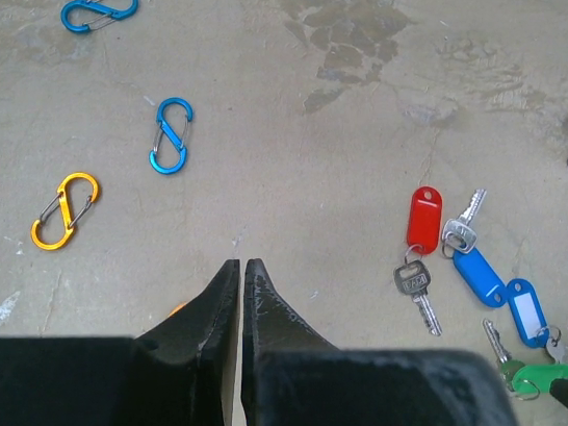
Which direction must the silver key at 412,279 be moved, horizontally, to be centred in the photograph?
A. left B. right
A.

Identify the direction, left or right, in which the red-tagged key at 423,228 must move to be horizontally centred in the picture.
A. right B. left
B.

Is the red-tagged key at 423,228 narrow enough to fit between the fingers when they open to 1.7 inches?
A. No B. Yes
B.

